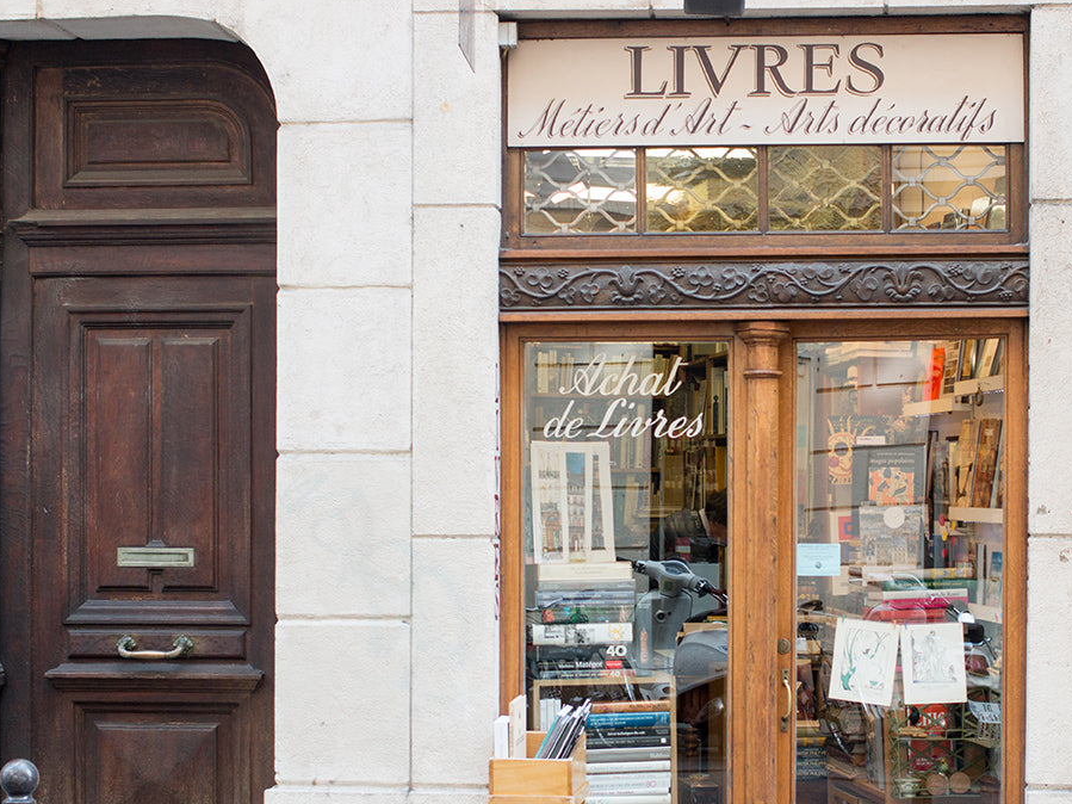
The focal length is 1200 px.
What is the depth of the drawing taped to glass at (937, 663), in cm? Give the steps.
Endpoints: (935, 623), (934, 703)
Physical size ≈ 33.2 cm
Size in pixels = sqrt((935 - 934)^2 + (703 - 623)^2) = 80 px
Depth = focal length * physical size / size in pixels = 1200 * 33.2 / 80 = 498.0 cm
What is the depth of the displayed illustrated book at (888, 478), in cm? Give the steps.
Endpoints: (852, 474), (925, 474)
Physical size ≈ 30.5 cm
Size in pixels = 925 - 852 = 73 px
Depth = focal length * physical size / size in pixels = 1200 * 30.5 / 73 = 501.4 cm
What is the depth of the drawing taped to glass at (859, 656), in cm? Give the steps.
Endpoints: (869, 620), (859, 702)
Physical size ≈ 34.7 cm
Size in pixels = sqrt((869 - 859)^2 + (702 - 620)^2) = 83 px
Depth = focal length * physical size / size in pixels = 1200 * 34.7 / 83 = 501.7 cm
